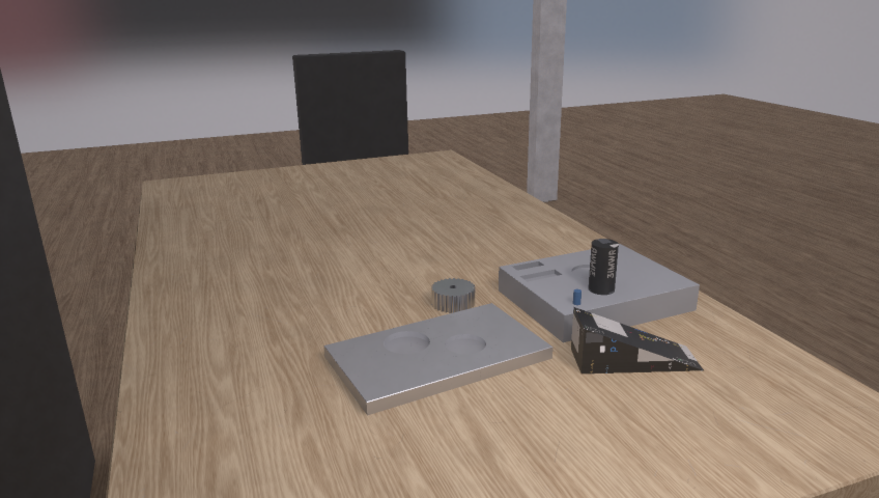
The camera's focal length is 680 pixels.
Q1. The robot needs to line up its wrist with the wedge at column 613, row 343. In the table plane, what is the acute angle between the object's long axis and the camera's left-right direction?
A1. about 2°

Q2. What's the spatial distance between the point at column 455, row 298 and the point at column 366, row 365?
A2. about 166 mm

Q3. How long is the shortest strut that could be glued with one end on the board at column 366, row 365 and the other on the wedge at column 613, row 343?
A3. about 23 mm

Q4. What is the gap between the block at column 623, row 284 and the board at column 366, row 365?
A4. about 30 mm

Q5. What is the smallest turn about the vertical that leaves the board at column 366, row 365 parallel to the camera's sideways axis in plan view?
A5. about 28°

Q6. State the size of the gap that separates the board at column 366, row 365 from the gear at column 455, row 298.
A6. about 19 mm

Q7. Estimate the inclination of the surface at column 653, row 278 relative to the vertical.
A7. about 90°

